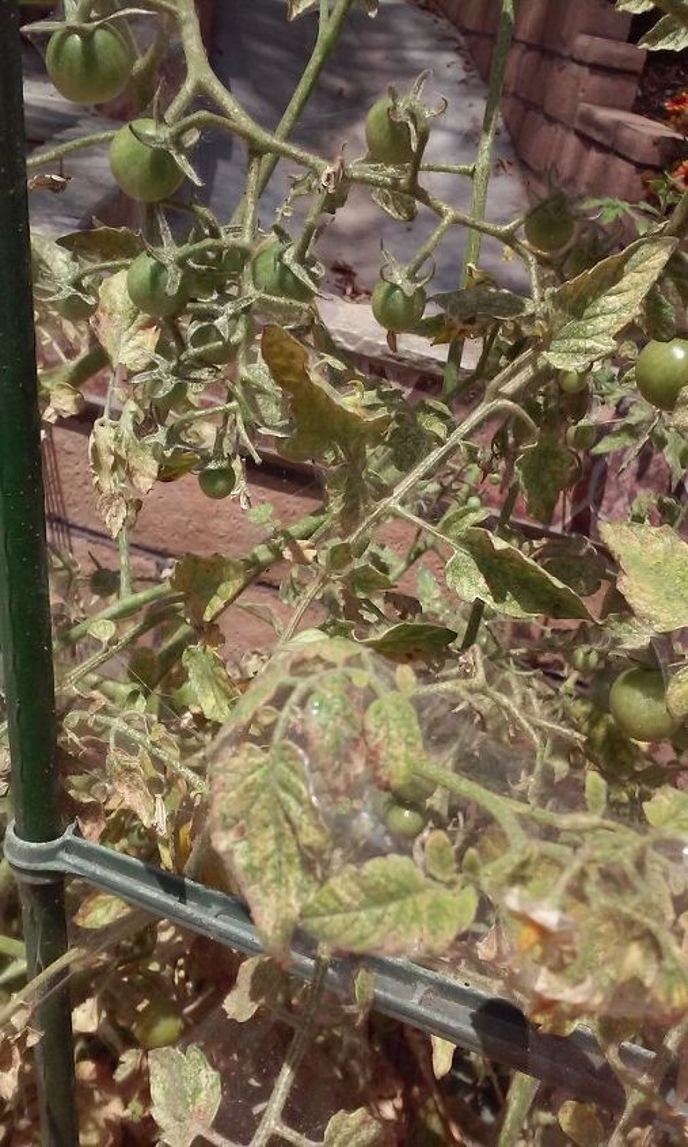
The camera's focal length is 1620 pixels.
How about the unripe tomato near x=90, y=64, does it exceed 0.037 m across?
No
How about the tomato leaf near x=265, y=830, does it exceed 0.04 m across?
No
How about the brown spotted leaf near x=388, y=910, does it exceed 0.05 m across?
No
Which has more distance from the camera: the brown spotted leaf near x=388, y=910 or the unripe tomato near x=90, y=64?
unripe tomato
